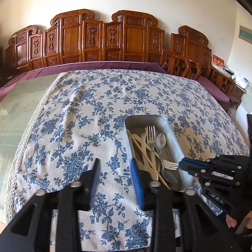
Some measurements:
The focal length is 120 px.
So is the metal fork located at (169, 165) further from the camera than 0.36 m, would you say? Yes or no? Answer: no
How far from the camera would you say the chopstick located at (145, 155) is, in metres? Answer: About 0.268 m.
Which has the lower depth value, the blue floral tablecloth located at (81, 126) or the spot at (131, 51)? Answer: Closer: the blue floral tablecloth located at (81, 126)
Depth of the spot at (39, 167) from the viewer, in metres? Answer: Somewhere near 0.229 m.
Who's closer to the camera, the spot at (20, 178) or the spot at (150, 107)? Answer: Should be the spot at (20, 178).
